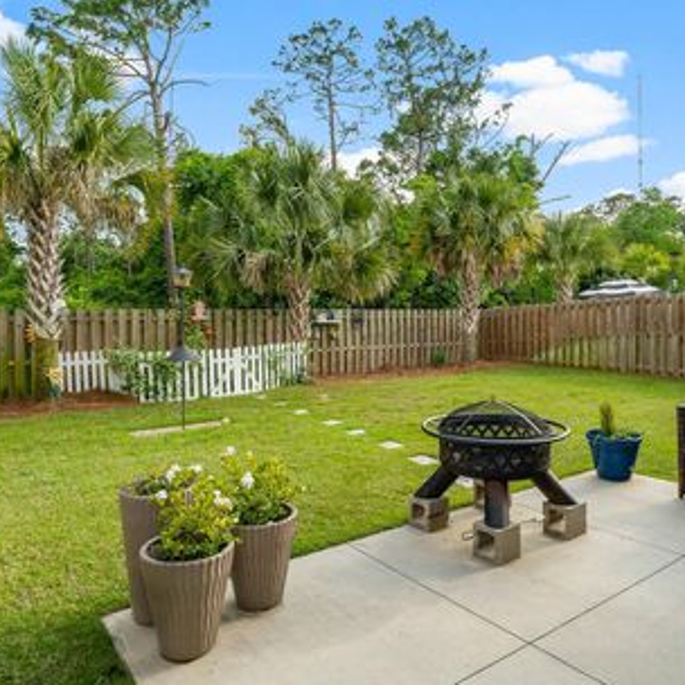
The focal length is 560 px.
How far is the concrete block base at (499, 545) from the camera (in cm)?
312.9
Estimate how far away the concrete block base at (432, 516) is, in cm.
355.5
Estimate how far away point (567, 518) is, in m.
3.422
